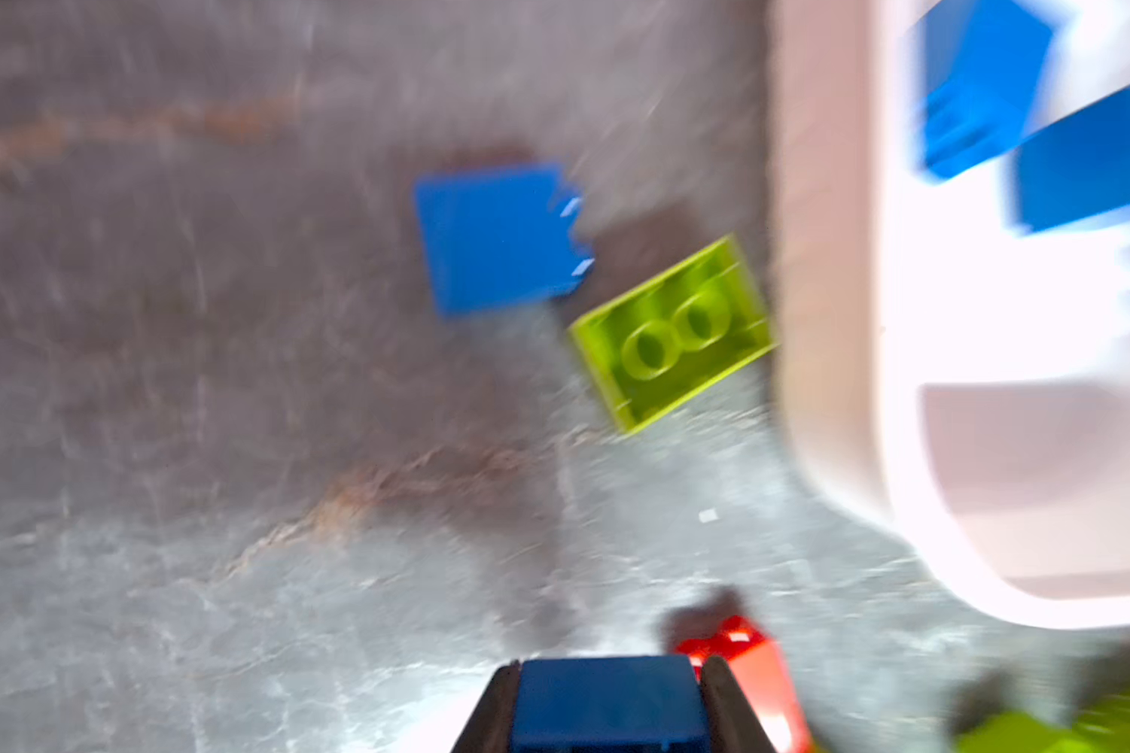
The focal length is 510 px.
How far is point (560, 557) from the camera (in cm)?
15.4
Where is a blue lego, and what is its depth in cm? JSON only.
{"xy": [611, 731], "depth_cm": 7.2}
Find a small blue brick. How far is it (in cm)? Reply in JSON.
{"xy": [988, 35], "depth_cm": 14.4}
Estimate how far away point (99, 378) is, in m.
0.129
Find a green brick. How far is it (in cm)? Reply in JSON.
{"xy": [682, 330], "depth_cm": 14.0}
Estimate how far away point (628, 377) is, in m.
0.138
